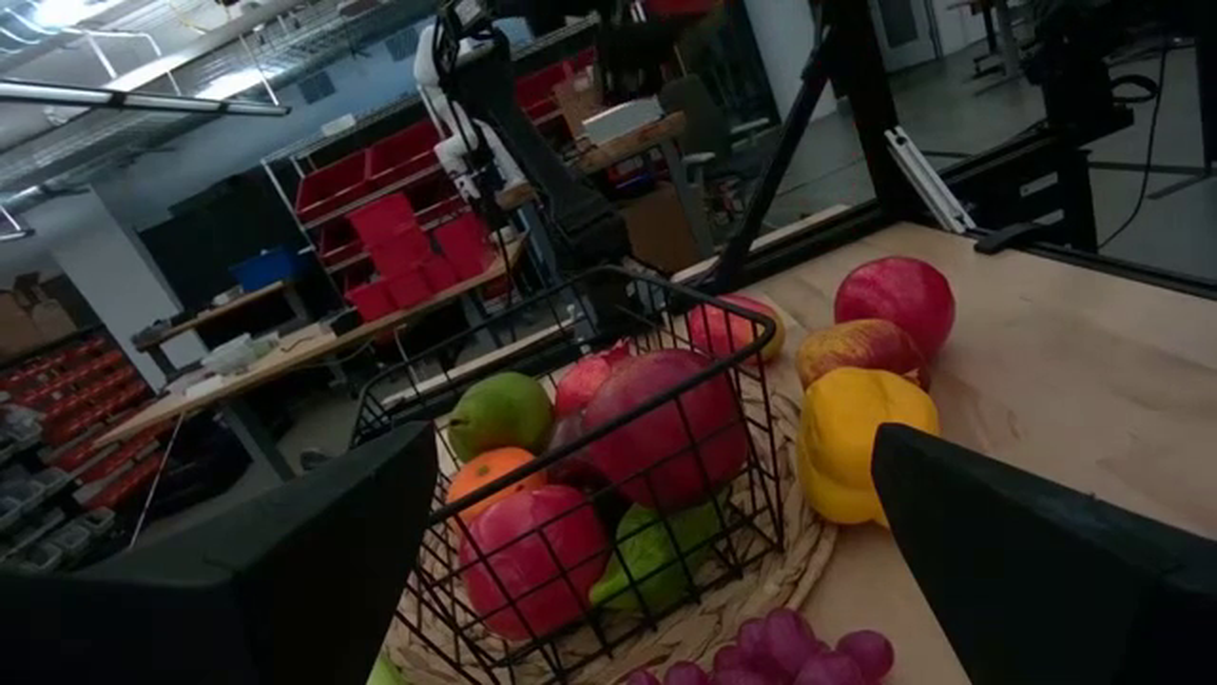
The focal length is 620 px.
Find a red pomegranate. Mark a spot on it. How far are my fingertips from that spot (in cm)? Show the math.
Where the fingertips would meet: pixel (670, 456), depth ≈ 11.0 cm
Red pomegranate: pixel (525, 514), depth ≈ 30.8 cm
Forward = object depth − fingertip depth = 30.8 − 11.0 = 19.8 cm
Right of the fingertips ≈ -5.4 cm
Down from the fingertips ≈ 6.4 cm
Distance = √(forward² + right² + down²) = √(19.8² + (-5.4)² + 6.4²) = 21.5 cm
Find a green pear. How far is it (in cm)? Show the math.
Position in the image: (504, 410)
Edges: (451, 420), (551, 409)
Size in pixels = √((551 − 451)² + (420 − 409)²) = 101 px
True size ≈ 7.3 cm
Depth = focal length × true size / size in pixels = 620 × 7.3 / 101 = 44.8 cm
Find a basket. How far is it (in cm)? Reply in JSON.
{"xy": [729, 573], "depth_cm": 32.3}
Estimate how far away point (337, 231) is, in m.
3.904
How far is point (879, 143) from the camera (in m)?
0.717
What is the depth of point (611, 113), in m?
2.408
